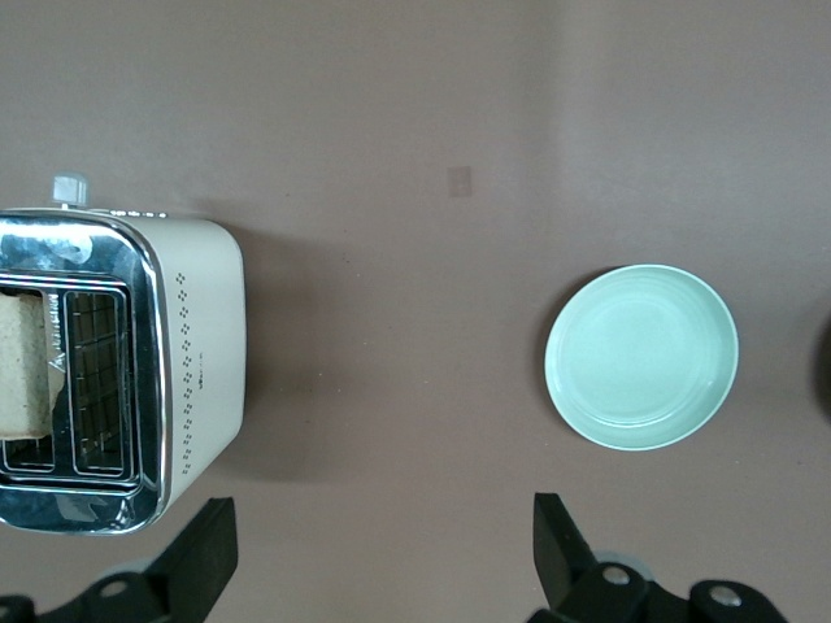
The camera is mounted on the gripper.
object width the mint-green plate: 0.198m
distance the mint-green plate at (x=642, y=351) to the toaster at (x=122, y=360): 0.482m
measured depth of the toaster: 0.364m
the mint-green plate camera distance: 0.532m
